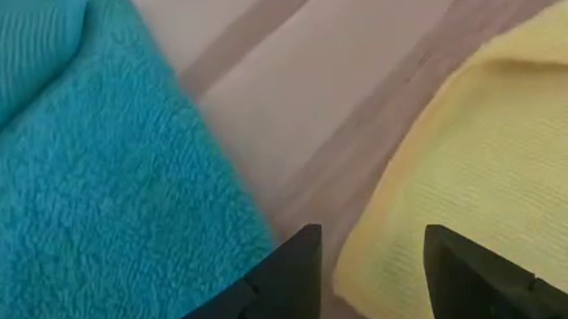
Which direction, left or right, aligns the end effector with the towel at [88, 223]? Reply in plain English.
Left, as far as I can tell.
How much does the wrist need to advance for the fingertips to be even with the towel at [88, 223]? Roughly is fine. Reply in plain English.
Approx. 1 centimetre.
